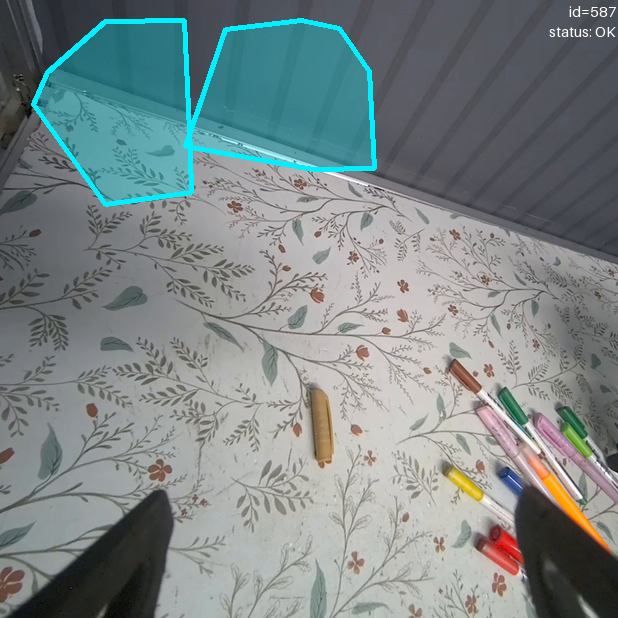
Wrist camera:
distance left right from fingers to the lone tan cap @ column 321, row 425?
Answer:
Left: 15 mm
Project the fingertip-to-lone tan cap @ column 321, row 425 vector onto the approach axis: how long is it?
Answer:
168 mm
